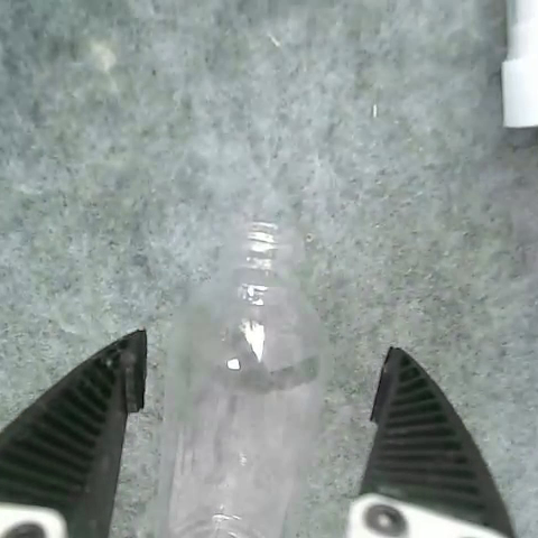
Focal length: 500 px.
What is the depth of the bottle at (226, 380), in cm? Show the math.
True span ≈ 5.2 cm
Endpoints: (167, 376), (321, 387)
Apparent span = √((321 - 167)² + (387 - 376)²) = 154 px
Distance from the camera = focal length · true span / apparent span = 500 · 5.2 / 154 = 16.9 cm
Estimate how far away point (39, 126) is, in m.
0.139
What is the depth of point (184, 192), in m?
0.147
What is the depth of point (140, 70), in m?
0.137
